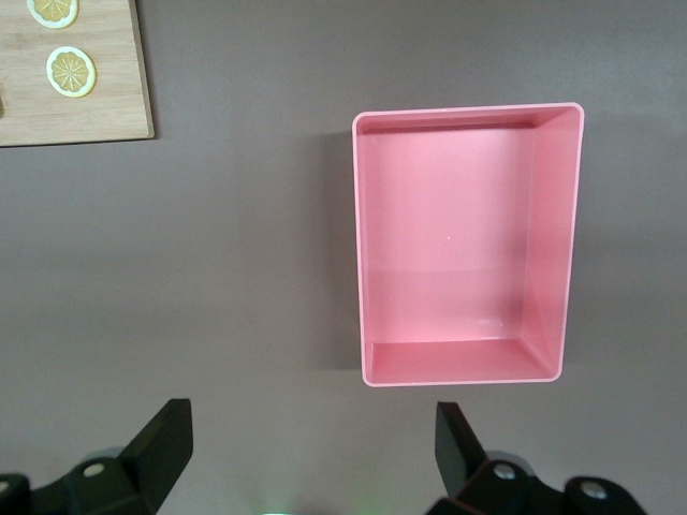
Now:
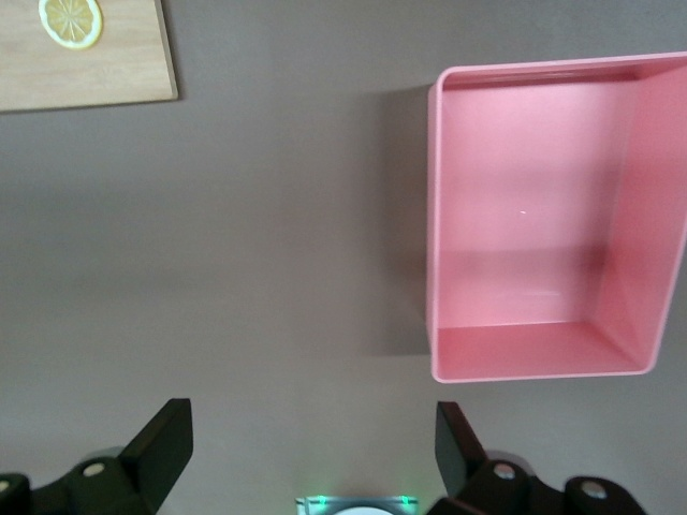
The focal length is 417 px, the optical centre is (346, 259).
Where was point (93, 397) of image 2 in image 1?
[63, 405]
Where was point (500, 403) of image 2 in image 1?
hidden
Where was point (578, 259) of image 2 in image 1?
[500, 281]
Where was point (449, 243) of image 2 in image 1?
[384, 264]
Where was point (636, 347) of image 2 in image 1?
[548, 358]
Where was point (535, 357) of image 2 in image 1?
[458, 367]
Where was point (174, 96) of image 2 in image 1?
[150, 135]
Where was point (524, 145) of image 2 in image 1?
[444, 180]
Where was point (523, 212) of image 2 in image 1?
[448, 238]
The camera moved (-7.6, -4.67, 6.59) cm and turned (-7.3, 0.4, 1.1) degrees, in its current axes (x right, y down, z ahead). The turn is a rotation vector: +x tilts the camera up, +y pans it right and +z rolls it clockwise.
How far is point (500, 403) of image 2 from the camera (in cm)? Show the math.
In image 1: hidden, so can't triangulate
Depth ≈ 58.8 cm
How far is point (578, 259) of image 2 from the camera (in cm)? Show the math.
In image 1: (500, 281)
Lens distortion: small
Corrected for the turn = (500, 281) rotated by (7.3, -0.4, -1.1) degrees = (497, 225)
Shift in x = 497 - 578 = -81 px
Pixels from centre = 497 - 346 = 151 px
Depth = (focal length * move right - pixels from centre * move ahead) / shift = (417 * (-7.6) - 151 * 6.59) / (-81) = (-3169.2 - 995.09) / (-81) = -4164.29 / (-81) = 51.4 cm
